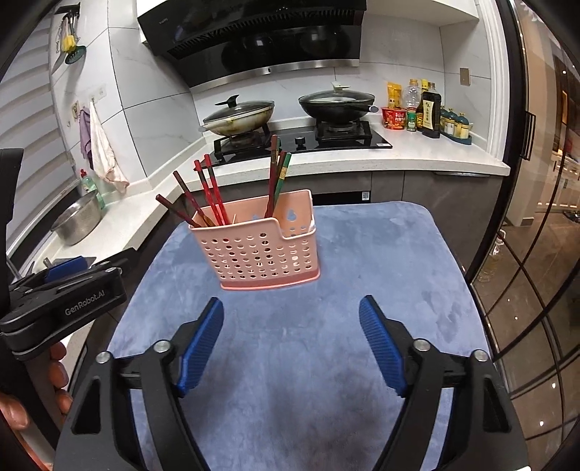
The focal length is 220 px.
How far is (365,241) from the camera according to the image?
17.25 inches

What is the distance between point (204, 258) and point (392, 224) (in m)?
0.426

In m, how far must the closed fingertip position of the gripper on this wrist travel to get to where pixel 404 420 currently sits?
0.095

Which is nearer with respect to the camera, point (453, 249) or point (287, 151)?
point (287, 151)

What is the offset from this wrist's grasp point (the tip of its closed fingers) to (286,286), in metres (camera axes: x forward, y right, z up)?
(0.259, -0.009, -0.038)

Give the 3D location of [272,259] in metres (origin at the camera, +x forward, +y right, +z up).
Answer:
(0.346, -0.029, -0.024)

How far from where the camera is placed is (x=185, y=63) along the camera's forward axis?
73.6 cm

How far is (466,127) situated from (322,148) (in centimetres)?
72.6

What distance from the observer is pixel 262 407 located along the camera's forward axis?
0.237 meters

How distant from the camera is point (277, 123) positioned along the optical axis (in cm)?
108.4

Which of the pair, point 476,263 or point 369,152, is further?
point 476,263

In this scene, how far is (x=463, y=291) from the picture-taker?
306 millimetres

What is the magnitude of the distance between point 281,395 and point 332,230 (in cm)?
34.3

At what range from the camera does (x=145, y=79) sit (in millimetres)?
595

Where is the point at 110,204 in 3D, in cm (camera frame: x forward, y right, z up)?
(76.9, -83.0, 17.9)

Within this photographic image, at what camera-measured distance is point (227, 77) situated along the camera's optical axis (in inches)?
34.54

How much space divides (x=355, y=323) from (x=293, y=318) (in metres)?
0.096

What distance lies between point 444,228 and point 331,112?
0.656 metres

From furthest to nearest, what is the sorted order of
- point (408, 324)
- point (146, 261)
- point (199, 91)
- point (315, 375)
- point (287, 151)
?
1. point (199, 91)
2. point (287, 151)
3. point (146, 261)
4. point (408, 324)
5. point (315, 375)

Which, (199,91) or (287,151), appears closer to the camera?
(287,151)

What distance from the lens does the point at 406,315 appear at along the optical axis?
0.996ft

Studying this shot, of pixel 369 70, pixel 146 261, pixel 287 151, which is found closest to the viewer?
pixel 146 261

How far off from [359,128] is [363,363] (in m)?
0.900

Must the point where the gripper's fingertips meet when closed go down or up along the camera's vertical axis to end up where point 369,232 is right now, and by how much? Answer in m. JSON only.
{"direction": "up", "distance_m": 0.059}

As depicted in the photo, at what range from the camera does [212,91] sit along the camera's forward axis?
0.974 m

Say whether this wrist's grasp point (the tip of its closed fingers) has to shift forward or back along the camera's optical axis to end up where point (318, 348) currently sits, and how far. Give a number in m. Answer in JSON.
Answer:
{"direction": "forward", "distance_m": 0.164}

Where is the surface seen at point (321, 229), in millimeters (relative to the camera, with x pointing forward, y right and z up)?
(490, 66, 32)
